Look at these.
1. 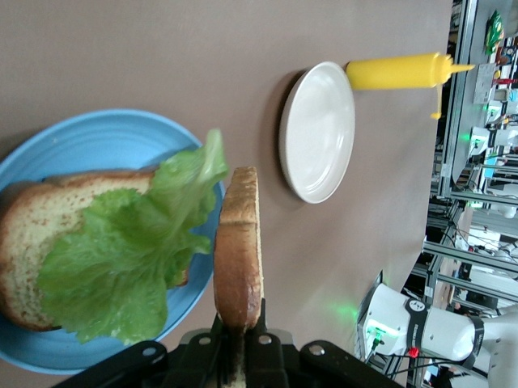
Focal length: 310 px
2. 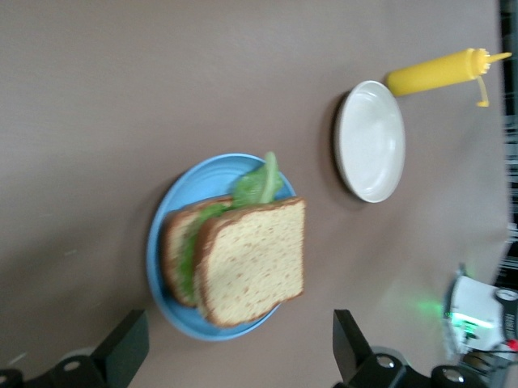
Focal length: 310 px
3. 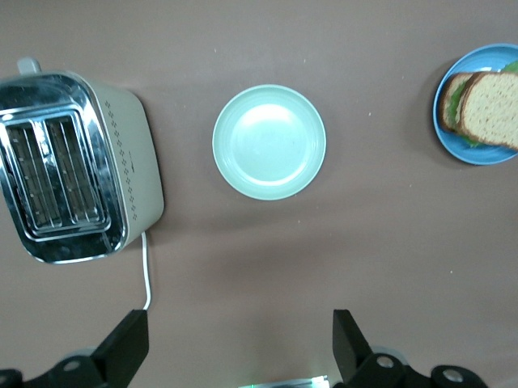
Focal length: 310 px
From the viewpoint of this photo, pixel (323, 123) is 56.7 centimetres away.
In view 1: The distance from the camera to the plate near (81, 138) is 22.0 centimetres.
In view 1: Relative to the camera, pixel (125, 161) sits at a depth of 25.5 centimetres.
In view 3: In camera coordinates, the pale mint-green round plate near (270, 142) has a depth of 56.8 centimetres.
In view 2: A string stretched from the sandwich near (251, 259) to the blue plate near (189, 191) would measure 9.4 centimetres.
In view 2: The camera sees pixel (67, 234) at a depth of 25.9 centimetres.
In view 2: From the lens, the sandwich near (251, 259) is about 30.9 centimetres away.
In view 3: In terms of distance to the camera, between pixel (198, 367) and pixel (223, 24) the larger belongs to pixel (198, 367).
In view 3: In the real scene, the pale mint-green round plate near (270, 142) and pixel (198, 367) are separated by 50.2 centimetres, point to point.
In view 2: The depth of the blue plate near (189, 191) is 32.5 centimetres.
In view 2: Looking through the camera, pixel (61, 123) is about 25.4 centimetres away.
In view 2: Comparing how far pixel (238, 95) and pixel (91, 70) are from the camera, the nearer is pixel (91, 70).
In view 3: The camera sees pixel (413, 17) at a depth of 53.1 centimetres.
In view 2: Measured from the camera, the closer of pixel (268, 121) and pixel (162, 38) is pixel (162, 38).
